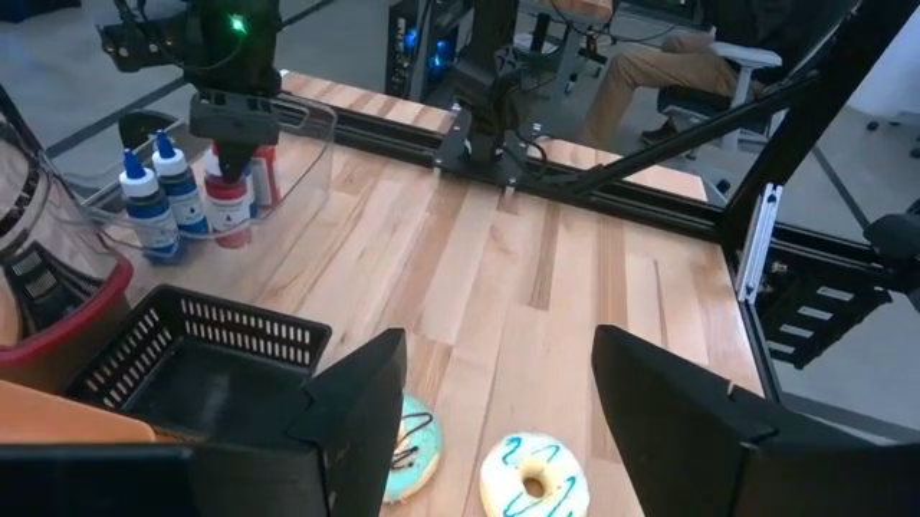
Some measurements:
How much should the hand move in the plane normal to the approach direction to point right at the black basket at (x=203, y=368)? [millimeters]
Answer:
It's 235 millimeters to the left and 166 millimeters down.
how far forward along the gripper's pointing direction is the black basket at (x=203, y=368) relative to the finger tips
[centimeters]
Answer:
Looks like 24.6 centimeters.
